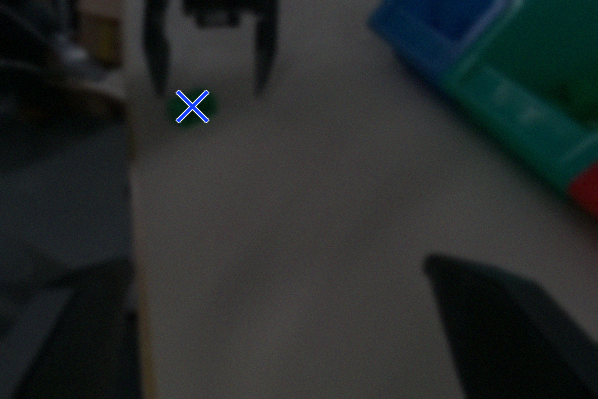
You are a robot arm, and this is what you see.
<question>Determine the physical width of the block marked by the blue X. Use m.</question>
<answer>0.023 meters.</answer>
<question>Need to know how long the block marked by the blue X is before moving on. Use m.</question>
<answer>0.037 meters.</answer>
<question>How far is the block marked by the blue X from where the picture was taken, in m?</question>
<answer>0.298 meters.</answer>
